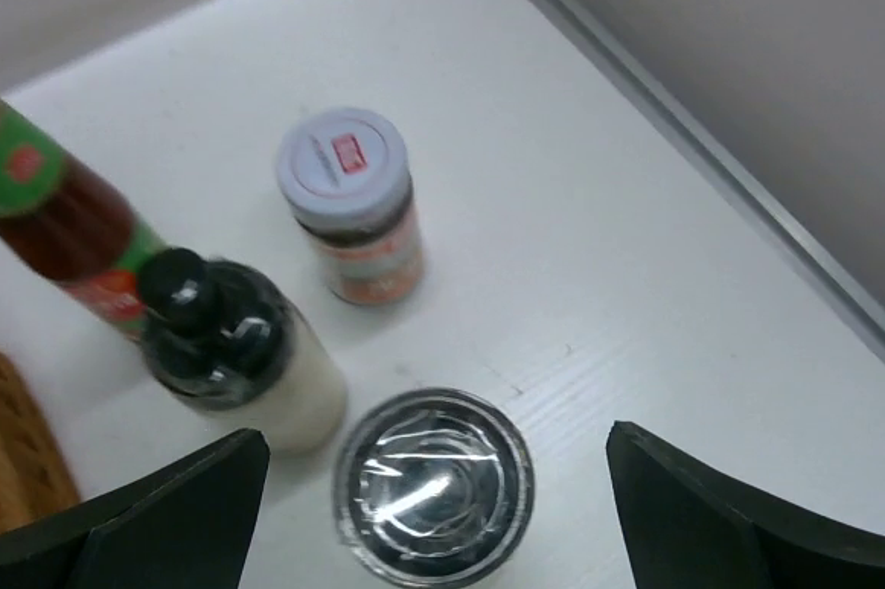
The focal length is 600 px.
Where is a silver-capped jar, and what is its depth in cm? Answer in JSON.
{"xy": [433, 483], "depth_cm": 18.8}
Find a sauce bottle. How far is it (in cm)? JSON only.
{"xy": [58, 213], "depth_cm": 24.2}
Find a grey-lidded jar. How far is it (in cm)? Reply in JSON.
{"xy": [341, 163], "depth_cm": 27.2}
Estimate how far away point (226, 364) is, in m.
0.223
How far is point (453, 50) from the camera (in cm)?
42.3
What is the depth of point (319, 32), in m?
0.435
